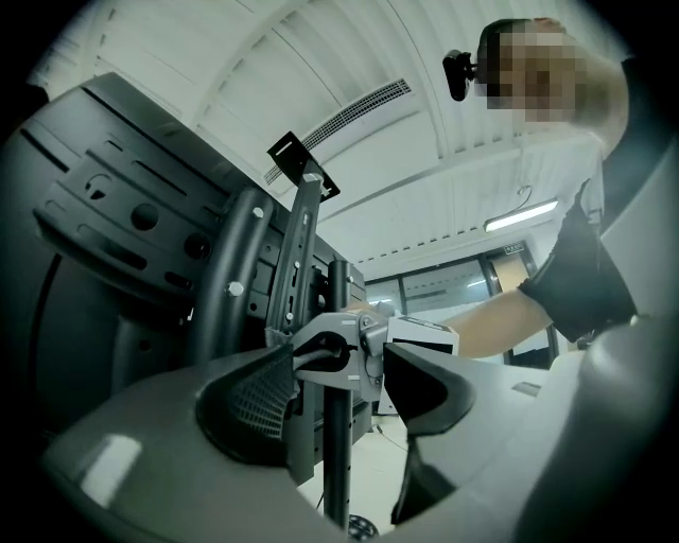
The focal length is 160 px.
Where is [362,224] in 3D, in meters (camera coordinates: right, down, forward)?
(0.362, -0.651, 2.322)

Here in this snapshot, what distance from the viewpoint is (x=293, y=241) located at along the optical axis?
11.10 inches

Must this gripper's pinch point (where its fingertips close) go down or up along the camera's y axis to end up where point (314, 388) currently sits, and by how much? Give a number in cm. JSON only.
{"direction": "down", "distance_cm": 21.2}

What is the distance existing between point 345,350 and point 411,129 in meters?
1.40

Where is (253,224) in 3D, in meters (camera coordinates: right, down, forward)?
(-0.094, -0.049, 0.163)

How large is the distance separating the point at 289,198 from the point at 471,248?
3.01 metres

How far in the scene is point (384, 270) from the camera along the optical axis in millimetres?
3296

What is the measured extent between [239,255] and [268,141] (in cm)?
165.0

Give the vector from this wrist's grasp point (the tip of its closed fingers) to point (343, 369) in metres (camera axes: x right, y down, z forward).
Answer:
(-0.002, 0.063, 0.056)

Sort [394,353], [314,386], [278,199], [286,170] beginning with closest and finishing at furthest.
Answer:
1. [394,353]
2. [314,386]
3. [286,170]
4. [278,199]

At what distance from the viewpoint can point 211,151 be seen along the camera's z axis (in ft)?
0.86

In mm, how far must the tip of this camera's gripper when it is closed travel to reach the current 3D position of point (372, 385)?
89

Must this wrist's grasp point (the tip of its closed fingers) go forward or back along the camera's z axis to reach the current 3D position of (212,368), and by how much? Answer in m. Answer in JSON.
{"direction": "back", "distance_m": 0.063}

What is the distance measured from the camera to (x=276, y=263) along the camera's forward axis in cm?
24.4

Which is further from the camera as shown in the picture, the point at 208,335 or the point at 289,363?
the point at 208,335

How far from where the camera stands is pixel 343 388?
16.0 centimetres

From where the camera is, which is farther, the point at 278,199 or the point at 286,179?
the point at 278,199

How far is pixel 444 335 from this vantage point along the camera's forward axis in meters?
0.11

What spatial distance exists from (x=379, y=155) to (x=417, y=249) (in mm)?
2160

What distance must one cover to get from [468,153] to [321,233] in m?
2.15

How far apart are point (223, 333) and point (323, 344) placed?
0.405 feet

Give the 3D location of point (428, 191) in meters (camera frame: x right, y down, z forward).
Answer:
(1.097, -0.934, 1.695)

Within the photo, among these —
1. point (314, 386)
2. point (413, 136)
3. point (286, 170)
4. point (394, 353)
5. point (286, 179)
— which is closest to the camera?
point (394, 353)

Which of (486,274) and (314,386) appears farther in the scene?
(486,274)

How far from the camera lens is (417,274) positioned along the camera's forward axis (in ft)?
10.40

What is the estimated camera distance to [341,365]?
0.577ft

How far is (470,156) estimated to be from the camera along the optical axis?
3.638 feet
